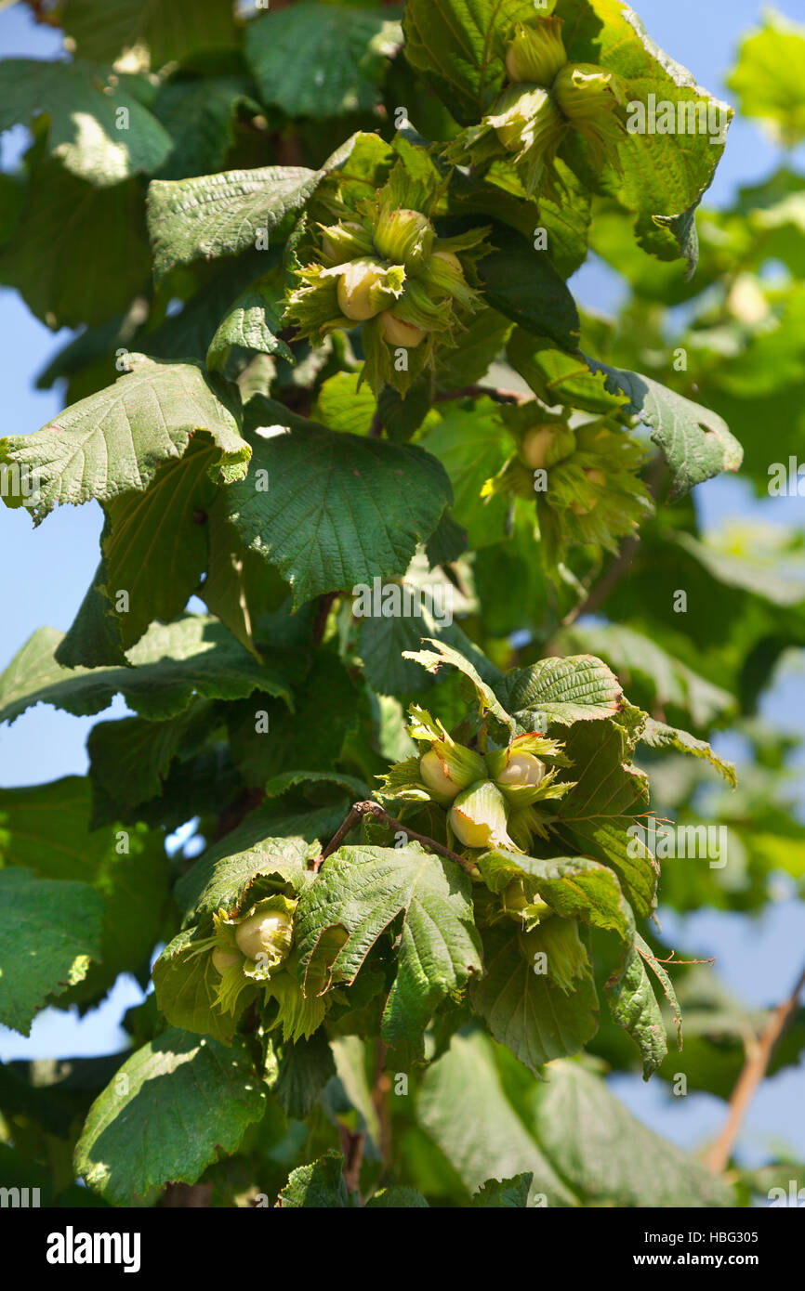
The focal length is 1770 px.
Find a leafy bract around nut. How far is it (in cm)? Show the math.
Location: (388, 268)
Endpoints: (373, 137), (390, 384)
Apparent size = √((390 - 373)² + (384 - 137)²) = 248 px
Real size ≈ 6.7 cm
Depth = focal length × real size / apparent size = 1770 × 6.7 / 248 = 47.8 cm
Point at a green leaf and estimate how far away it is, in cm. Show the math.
Location: (335, 503)
Endpoints: (229, 490), (438, 519)
Apparent size = √((438 - 229)² + (519 - 490)²) = 211 px
Real size ≈ 5.8 cm
Depth = focal length × real size / apparent size = 1770 × 5.8 / 211 = 48.7 cm
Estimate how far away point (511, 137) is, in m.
0.476
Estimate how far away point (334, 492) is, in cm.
48.7
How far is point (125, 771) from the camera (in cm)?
57.5
